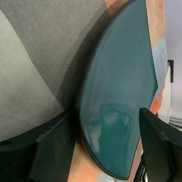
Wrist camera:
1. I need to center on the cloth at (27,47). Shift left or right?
left
